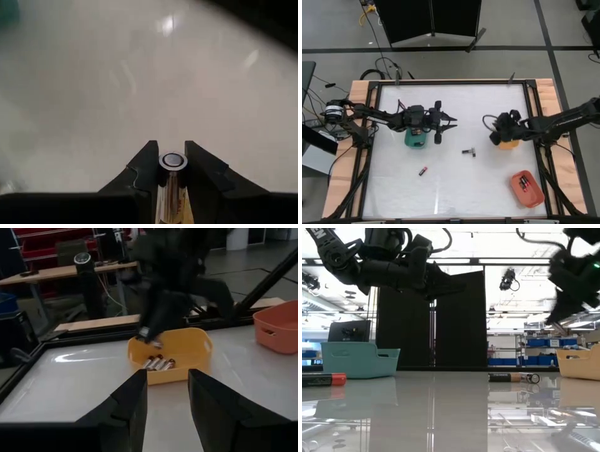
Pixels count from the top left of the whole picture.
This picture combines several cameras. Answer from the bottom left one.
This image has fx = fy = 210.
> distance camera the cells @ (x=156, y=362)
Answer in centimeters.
41.8 centimeters.
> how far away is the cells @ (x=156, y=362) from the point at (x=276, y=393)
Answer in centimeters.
21.3 centimeters.
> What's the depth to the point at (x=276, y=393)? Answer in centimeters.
32.2 centimeters.
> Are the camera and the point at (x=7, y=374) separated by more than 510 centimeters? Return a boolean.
False
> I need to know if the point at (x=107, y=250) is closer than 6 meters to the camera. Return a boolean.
True
